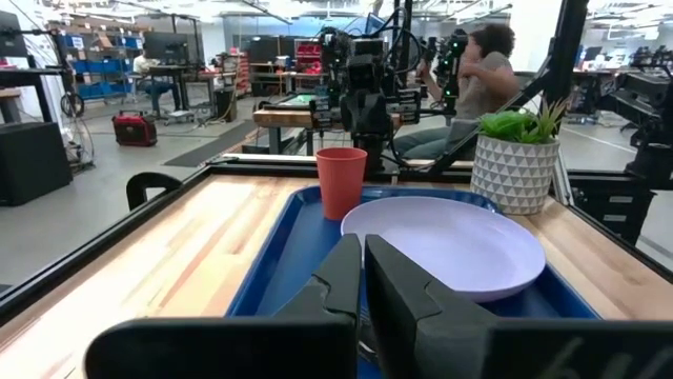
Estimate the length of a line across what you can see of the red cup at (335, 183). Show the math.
True size ≈ 6.5 cm
Edges: (320, 183), (362, 183)
Apparent size = 362 - 320 = 42 px
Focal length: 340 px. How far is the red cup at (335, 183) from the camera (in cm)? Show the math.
Depth = focal length × true size / apparent size = 340 × 6.5 / 42 = 52.6 cm
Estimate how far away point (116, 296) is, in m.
0.371
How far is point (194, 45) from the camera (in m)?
5.107
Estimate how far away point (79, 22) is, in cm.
454.6
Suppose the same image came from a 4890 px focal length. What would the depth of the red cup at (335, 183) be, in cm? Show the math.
Depth = focal length × true size / apparent size = 4890 × 6.5 / 42 = 756.8 cm
